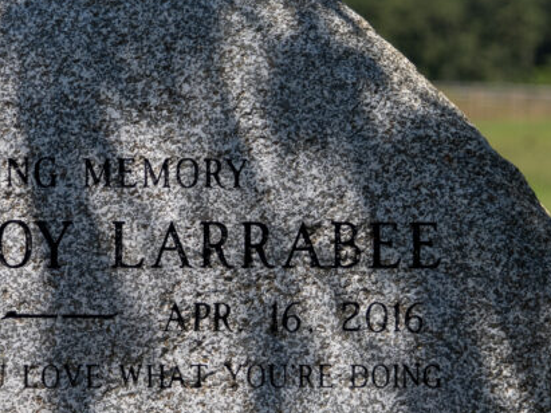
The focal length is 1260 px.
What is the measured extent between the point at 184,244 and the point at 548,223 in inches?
34.2

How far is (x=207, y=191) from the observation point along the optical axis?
9.80 ft

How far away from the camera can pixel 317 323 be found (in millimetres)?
2928

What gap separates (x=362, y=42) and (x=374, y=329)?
2.34ft

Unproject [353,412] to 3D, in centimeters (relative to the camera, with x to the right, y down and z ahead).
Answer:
(18, 47, 287)

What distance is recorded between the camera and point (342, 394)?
289cm

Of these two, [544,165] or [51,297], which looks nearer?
[51,297]

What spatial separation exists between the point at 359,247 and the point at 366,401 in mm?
360

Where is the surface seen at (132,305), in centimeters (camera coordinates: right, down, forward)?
(-33, 23, 295)

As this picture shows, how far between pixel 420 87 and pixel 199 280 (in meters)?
0.71

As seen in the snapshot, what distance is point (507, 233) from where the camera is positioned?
2956 millimetres

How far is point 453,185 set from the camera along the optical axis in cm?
298

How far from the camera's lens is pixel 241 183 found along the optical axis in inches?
118

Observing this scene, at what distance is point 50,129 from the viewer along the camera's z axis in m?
3.03

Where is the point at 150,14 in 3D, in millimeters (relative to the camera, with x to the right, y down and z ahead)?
(-302, -465, 3115)

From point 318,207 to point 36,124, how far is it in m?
0.70

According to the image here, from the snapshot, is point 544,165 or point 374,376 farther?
point 544,165

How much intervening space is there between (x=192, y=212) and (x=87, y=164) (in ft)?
0.91

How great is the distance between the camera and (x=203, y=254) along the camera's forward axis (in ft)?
9.72

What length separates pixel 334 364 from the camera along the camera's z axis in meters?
2.90

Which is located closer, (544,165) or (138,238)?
(138,238)
